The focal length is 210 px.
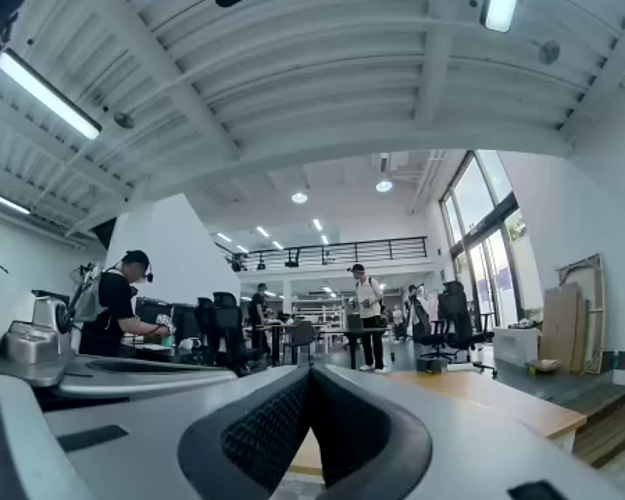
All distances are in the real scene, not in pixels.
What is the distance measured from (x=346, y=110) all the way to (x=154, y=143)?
212.0cm

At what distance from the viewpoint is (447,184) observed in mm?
5673

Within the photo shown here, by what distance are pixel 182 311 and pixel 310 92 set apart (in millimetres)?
3719

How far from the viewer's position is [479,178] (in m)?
4.03

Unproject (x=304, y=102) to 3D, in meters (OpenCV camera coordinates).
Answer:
(-0.071, -1.366, 1.722)

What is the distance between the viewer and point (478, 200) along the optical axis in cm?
419.2

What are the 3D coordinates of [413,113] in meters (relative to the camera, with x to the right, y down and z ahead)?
(0.983, -1.362, 1.759)

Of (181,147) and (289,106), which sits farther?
(181,147)

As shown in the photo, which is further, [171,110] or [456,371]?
[171,110]

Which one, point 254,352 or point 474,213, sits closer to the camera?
point 254,352

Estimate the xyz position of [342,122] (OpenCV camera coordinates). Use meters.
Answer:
(0.295, -1.274, 1.921)

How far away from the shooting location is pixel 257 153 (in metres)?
2.06

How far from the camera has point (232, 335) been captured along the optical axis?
2.13 m

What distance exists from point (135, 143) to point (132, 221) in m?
1.10

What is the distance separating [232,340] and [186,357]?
812 millimetres

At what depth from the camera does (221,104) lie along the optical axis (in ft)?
5.42

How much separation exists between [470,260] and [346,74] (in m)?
5.24

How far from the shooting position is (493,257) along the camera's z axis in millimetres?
3709

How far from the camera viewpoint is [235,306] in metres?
2.21

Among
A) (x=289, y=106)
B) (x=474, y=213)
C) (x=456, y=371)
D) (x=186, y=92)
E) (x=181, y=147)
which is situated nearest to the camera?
(x=456, y=371)

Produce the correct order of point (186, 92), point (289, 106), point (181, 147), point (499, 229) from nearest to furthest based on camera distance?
1. point (186, 92)
2. point (289, 106)
3. point (181, 147)
4. point (499, 229)

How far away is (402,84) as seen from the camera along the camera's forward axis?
1.48 meters

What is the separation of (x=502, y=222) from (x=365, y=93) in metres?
3.82
